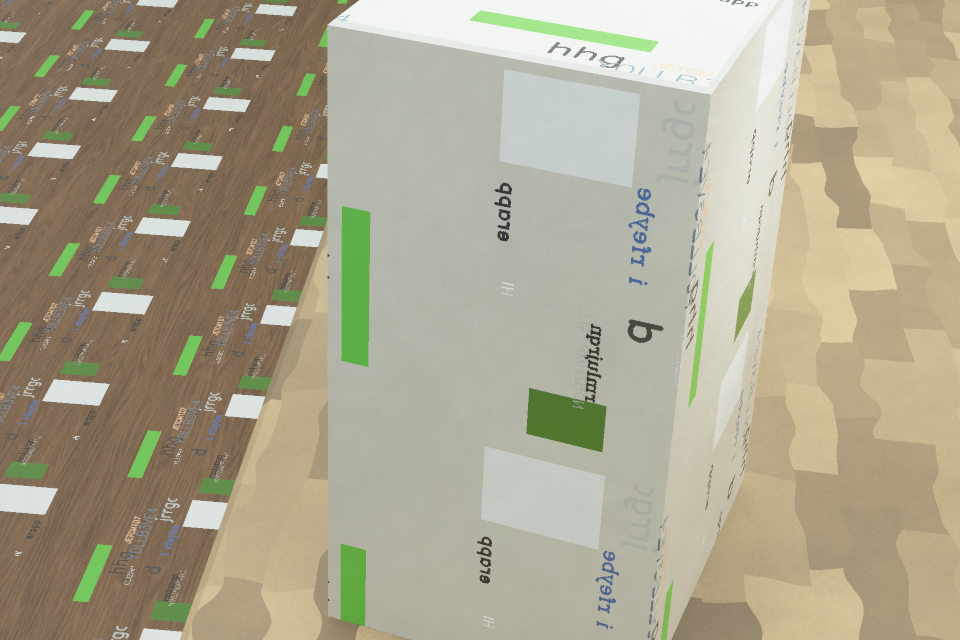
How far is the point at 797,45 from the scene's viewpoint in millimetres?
338

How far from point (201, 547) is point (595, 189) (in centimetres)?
167.6

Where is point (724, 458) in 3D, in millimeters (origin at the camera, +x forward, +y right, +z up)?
(363, 49, -28)

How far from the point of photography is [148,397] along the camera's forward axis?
2.159m

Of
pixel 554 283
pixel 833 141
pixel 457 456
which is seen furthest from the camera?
pixel 833 141

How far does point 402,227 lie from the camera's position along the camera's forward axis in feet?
0.993

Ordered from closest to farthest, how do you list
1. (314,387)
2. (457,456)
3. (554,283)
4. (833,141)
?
(554,283) < (457,456) < (314,387) < (833,141)

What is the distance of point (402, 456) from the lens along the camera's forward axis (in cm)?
32.5

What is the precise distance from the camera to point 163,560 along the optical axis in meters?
1.890

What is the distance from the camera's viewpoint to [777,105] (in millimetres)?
331

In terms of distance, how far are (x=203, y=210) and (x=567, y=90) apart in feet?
7.705

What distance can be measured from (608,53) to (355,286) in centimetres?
6.2

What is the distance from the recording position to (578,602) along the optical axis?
32.6 centimetres

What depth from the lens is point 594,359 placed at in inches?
11.84

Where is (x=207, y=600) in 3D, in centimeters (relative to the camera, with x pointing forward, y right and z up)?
(35.4, -5.3, -5.5)

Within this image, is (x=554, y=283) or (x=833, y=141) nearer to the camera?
(x=554, y=283)

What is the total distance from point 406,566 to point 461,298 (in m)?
0.060

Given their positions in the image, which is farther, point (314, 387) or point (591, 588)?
point (314, 387)

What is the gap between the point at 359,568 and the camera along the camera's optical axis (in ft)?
1.121

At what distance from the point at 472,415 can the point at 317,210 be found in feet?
7.569

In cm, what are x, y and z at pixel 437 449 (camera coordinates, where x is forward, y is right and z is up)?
(32.2, -0.8, -2.3)

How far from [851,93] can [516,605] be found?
31.1 cm
